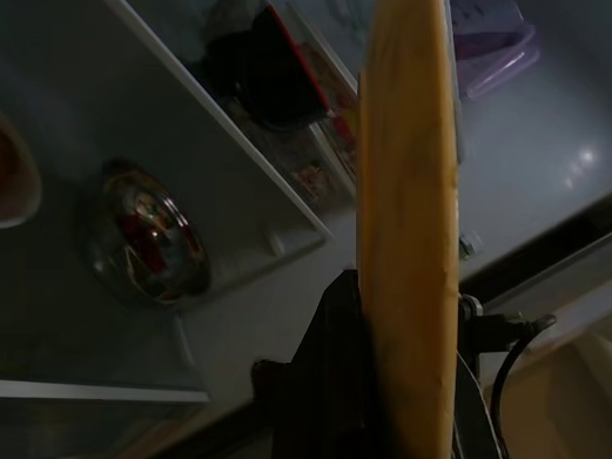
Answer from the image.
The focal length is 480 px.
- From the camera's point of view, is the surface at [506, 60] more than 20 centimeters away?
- Yes.
